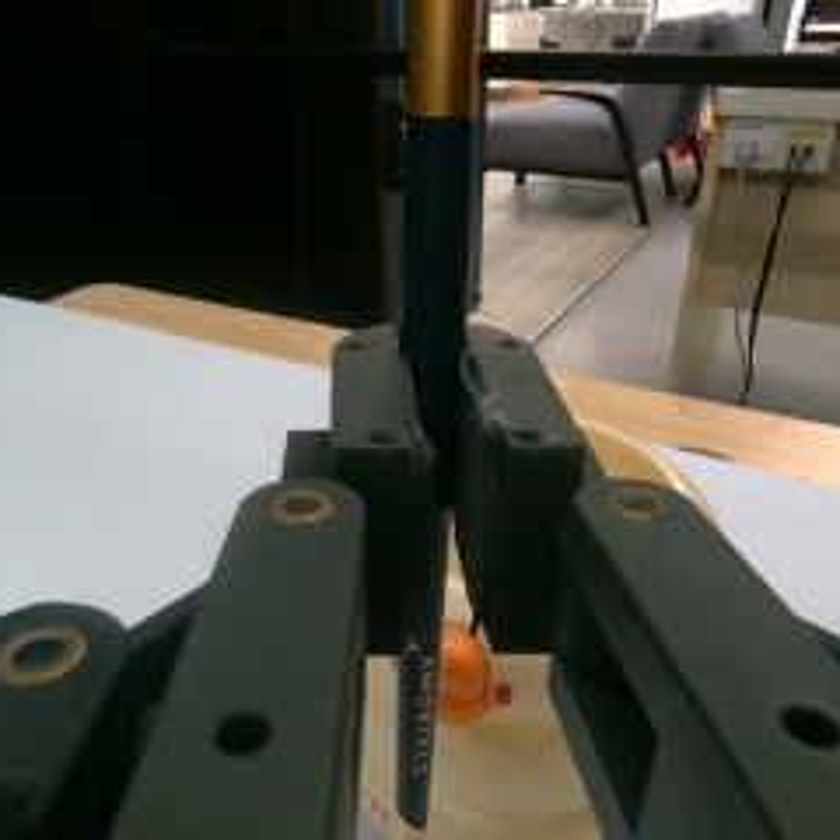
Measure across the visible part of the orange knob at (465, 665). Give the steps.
Physical size ≈ 2.0 cm
Edges: (465, 628), (465, 722)
Size in pixels = 722 - 628 = 94 px
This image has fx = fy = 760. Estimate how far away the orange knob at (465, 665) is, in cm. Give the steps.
Distance from the camera = focal length * physical size / size in pixels = 760 * 2.0 / 94 = 16.2 cm
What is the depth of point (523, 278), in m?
2.60
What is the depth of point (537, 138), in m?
3.13
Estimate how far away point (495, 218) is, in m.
3.34
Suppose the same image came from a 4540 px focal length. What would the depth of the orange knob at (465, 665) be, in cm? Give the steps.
Distance from the camera = focal length * physical size / size in pixels = 4540 * 2.0 / 94 = 96.6 cm
